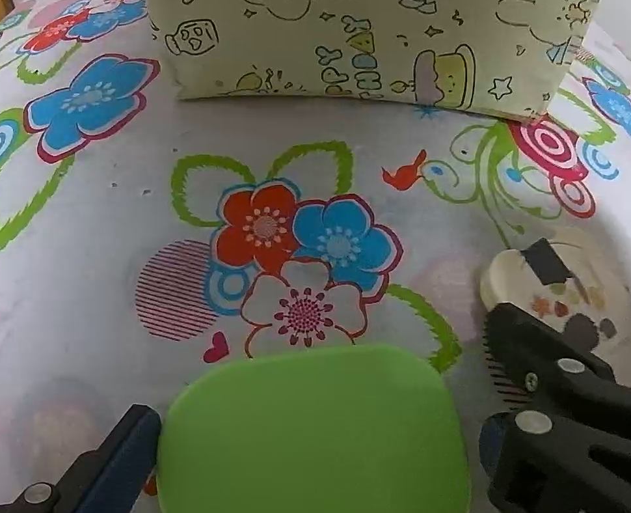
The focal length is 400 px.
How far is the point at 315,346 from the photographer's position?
12.6 centimetres

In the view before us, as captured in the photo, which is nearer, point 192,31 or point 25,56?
point 192,31

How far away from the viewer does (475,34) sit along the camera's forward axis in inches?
5.75

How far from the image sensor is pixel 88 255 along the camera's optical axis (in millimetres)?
138

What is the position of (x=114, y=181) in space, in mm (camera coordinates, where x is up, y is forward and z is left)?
(34, 157, 87)

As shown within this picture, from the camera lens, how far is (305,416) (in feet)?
0.334

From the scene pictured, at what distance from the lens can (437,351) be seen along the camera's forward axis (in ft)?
0.416

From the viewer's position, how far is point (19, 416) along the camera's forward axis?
4.07 inches

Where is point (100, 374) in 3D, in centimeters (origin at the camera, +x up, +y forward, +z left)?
(-3.8, 11.5, 7.2)

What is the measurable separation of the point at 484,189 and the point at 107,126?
0.183 m

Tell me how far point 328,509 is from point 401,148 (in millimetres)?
147

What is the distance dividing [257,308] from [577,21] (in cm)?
18.9

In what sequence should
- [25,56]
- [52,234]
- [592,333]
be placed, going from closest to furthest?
[592,333], [52,234], [25,56]

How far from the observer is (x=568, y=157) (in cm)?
18.8

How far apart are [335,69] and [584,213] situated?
0.457ft

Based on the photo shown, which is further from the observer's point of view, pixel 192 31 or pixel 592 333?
pixel 192 31

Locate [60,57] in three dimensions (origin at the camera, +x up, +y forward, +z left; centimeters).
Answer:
(14.8, 21.8, 18.1)

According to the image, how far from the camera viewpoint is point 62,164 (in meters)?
0.162

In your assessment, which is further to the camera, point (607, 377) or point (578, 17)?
point (578, 17)

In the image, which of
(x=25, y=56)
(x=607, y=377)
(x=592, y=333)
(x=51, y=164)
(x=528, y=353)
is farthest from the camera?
(x=25, y=56)

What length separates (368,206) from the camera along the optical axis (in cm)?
15.6

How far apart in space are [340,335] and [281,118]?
0.107 metres

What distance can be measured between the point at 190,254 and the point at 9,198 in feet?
0.354
